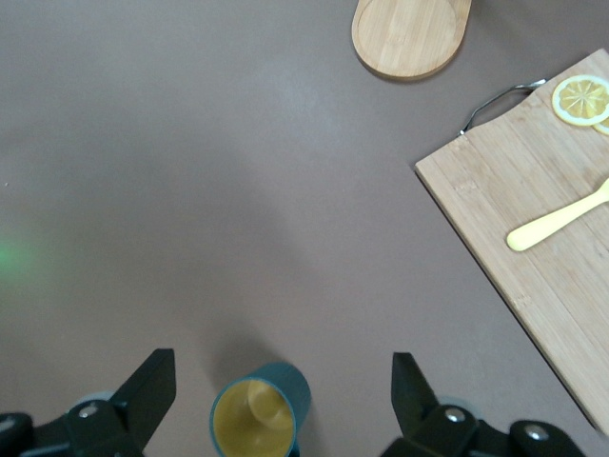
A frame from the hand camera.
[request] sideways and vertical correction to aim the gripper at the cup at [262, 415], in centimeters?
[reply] About 4.2 centimetres to the left and 16.9 centimetres down.
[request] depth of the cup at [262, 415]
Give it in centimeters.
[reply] Roughly 42.0 centimetres.
